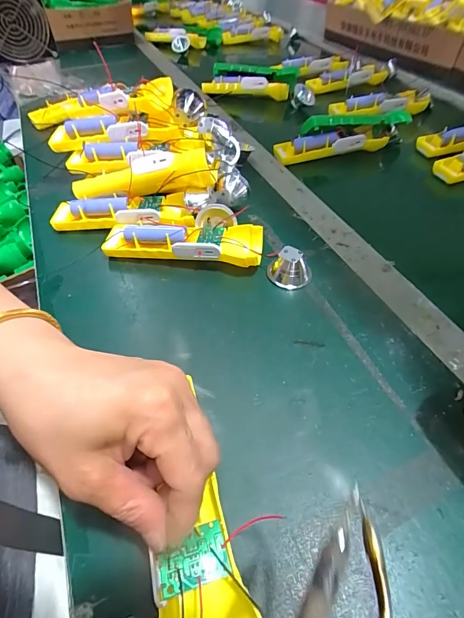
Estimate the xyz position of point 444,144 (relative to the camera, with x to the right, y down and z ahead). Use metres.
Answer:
(0.318, -0.246, 0.513)

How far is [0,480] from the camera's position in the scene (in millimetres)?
275

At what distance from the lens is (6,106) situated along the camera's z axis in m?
1.12

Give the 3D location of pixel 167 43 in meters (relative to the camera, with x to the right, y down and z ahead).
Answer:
(-0.168, -0.694, 0.895)

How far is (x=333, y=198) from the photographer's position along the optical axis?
58.4cm

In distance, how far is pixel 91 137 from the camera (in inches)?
16.33

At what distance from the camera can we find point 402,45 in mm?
790

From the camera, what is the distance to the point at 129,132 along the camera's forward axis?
1.338 ft

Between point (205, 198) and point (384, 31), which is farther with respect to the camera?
point (384, 31)

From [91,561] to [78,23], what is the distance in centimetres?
107.0

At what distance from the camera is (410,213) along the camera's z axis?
59.3 centimetres

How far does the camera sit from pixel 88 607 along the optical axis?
18.9 centimetres

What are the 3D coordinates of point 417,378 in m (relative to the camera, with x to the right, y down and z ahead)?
(0.148, 0.056, 0.275)

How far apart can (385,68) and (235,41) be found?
0.45 metres

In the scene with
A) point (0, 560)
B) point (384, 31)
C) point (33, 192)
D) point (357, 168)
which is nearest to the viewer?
point (0, 560)

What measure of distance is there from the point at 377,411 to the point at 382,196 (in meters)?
0.43

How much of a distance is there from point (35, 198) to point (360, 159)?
0.48 meters

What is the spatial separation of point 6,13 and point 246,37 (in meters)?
0.60

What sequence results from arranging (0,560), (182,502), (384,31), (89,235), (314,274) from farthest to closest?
(384,31), (89,235), (314,274), (0,560), (182,502)

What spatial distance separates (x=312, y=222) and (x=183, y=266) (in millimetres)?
165

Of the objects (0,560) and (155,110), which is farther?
(155,110)

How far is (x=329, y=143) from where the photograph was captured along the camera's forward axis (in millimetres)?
497

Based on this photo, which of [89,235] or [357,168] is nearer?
[89,235]
